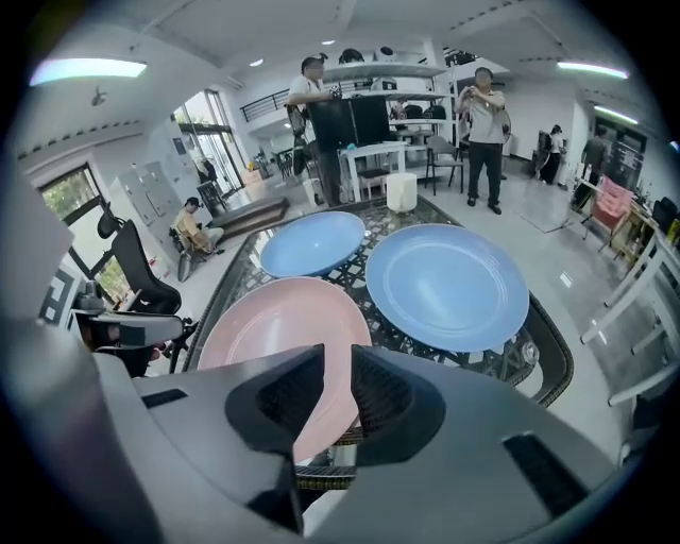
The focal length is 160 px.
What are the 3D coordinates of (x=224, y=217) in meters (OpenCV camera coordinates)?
(-2.303, -1.020, 2.700)

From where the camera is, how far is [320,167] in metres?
1.52

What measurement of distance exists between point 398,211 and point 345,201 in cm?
201.2

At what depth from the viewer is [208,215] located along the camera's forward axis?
2.67 m

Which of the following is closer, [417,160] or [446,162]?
[446,162]

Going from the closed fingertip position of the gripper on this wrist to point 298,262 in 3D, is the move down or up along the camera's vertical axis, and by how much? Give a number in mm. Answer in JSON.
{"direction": "up", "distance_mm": 66}

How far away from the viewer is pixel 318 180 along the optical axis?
2.21 m

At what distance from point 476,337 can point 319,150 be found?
60.53 inches

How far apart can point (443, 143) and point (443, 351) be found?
275.9 centimetres

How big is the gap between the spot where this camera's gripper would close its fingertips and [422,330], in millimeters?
128

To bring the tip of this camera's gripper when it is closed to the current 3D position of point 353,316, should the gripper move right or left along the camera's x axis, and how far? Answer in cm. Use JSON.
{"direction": "right", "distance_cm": 2.3}

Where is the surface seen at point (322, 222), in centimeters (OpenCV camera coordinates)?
(-5.0, -12.7, 43.2)

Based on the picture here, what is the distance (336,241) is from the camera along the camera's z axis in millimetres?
381

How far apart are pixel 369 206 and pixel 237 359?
1.684 feet

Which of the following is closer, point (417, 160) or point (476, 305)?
point (476, 305)

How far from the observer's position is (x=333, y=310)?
0.740 ft

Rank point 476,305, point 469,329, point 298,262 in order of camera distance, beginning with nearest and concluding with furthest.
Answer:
point 469,329 < point 476,305 < point 298,262

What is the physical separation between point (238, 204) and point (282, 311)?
389.9cm

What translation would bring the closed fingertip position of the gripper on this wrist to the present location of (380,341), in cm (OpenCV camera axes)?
(6.2, 4.6, 9.5)

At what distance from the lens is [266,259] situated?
0.34 m

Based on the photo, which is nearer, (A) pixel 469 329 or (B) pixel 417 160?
(A) pixel 469 329

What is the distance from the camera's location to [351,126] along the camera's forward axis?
3.903 feet

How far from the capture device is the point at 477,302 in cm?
18.4

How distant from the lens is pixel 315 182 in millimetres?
2192

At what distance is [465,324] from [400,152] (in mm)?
1657

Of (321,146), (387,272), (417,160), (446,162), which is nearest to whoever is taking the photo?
(387,272)

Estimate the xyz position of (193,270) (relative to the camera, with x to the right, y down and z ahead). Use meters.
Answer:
(-2.220, 0.029, 1.924)
